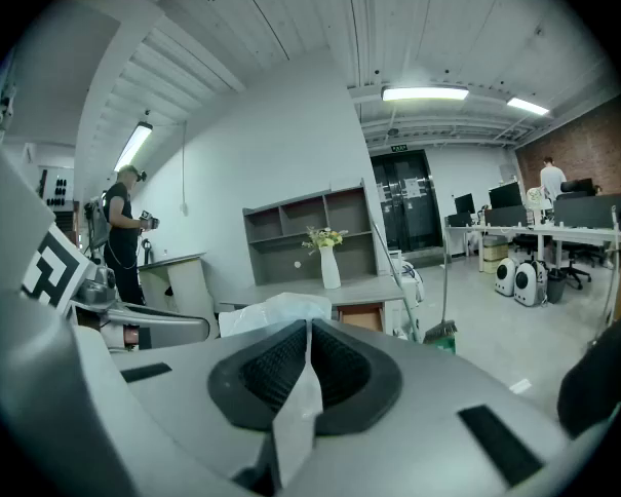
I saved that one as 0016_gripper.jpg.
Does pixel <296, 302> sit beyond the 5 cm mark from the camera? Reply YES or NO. YES
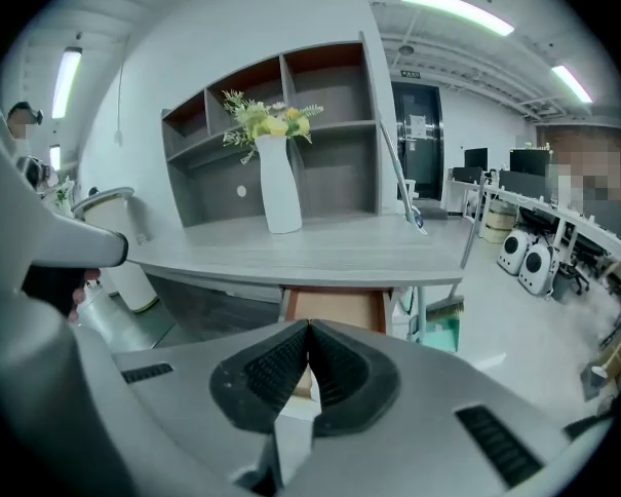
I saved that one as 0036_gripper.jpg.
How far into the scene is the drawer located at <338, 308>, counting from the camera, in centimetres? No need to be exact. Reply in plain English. Roughly 31 cm from the viewpoint.
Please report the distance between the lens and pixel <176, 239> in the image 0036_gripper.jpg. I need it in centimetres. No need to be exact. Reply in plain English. The camera is 50 cm from pixel <176, 239> in the image 0036_gripper.jpg.
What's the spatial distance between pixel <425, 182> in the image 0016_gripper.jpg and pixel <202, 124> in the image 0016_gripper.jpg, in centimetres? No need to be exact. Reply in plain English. approx 447 cm
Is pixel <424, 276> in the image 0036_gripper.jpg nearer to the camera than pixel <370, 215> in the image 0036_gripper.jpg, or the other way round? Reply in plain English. Going with pixel <424, 276> in the image 0036_gripper.jpg.
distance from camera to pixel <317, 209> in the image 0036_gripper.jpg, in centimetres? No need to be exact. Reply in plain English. 61 cm or so.
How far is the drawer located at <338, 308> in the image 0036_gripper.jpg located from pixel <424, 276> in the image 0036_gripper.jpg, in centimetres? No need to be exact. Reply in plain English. About 18 cm, straight-line.
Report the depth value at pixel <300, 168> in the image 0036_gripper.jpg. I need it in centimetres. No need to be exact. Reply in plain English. Its depth is about 51 cm.
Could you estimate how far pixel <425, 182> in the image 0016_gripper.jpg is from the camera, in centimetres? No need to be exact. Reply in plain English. Close to 310 cm.
